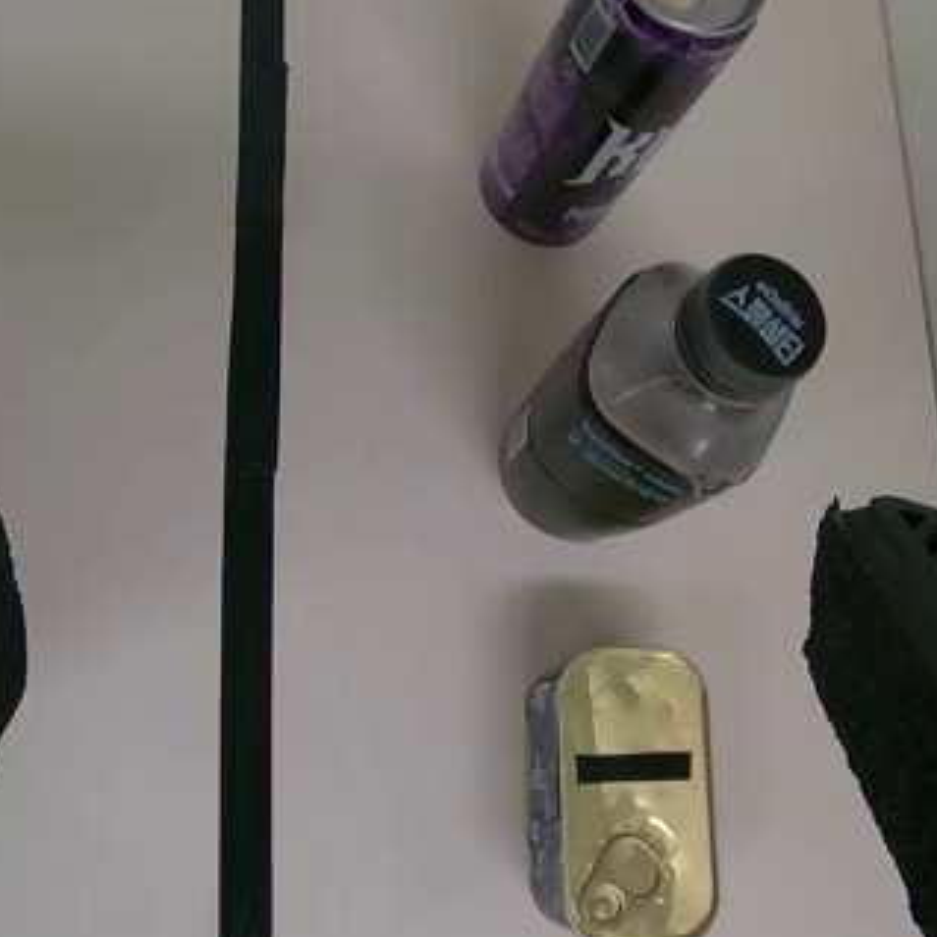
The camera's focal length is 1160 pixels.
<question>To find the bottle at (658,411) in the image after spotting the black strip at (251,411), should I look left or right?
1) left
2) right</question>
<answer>2</answer>
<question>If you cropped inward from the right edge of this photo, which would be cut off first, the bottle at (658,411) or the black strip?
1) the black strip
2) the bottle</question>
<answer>2</answer>
